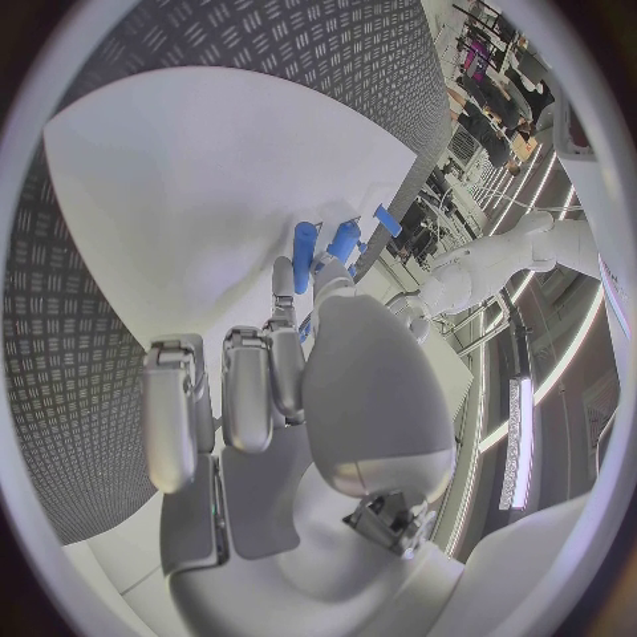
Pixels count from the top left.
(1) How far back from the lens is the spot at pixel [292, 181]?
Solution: around 9.3 cm
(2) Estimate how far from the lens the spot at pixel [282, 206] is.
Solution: around 10.1 cm
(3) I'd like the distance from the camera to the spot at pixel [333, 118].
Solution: around 8.0 cm
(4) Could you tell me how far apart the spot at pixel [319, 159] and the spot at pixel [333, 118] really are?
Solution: around 2.3 cm
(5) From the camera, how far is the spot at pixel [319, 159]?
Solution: around 9.6 cm
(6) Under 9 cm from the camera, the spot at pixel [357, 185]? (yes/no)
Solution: no
